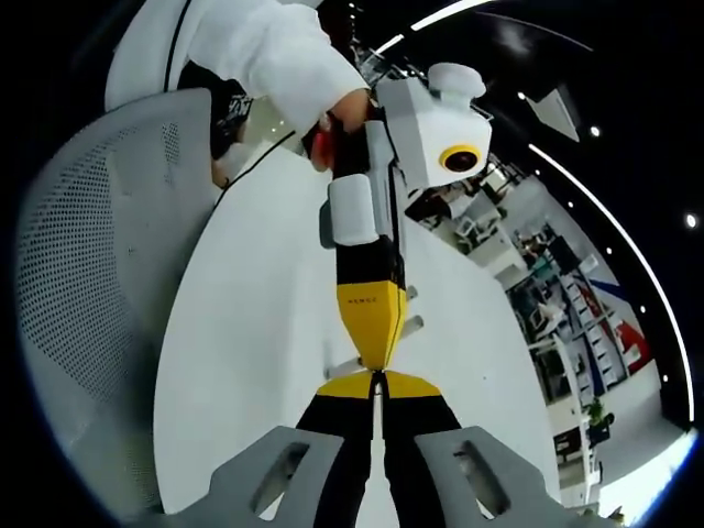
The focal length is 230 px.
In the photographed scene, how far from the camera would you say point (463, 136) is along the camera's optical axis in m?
0.113

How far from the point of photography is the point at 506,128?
4.694 feet

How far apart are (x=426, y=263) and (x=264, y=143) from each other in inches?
19.33

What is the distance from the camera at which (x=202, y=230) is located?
0.252 m

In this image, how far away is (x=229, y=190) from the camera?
0.995ft

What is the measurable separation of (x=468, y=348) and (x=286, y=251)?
0.436 meters

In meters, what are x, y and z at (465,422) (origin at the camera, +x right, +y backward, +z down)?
(0.181, -0.329, 0.280)

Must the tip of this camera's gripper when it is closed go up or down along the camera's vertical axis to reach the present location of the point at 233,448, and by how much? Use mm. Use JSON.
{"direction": "down", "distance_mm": 96}

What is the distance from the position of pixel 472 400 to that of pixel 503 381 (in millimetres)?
215

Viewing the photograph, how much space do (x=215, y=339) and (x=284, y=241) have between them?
0.177m

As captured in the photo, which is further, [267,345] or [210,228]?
[210,228]

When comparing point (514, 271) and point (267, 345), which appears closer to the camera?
point (267, 345)

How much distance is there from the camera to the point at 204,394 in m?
0.149

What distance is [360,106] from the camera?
0.381 feet

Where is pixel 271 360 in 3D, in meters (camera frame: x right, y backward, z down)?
(-0.098, -0.214, 0.094)

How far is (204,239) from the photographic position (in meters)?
0.235

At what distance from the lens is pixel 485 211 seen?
265.0 cm

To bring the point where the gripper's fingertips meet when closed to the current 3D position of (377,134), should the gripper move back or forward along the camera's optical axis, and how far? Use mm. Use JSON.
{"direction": "back", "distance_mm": 18}

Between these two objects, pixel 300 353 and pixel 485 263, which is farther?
pixel 485 263

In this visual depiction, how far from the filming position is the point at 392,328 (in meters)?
0.110

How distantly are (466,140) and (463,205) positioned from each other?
2503mm

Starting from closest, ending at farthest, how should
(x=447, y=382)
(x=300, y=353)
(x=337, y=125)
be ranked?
(x=337, y=125) < (x=300, y=353) < (x=447, y=382)

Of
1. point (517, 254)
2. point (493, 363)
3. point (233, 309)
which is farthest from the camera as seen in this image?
point (517, 254)

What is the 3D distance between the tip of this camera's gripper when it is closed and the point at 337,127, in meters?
0.152

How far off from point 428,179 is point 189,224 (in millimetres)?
269

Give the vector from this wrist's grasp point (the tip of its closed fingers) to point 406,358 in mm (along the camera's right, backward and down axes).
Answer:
(59, -216, 76)

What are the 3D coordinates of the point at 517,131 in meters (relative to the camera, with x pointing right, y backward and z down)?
(1.275, -1.404, -1.161)
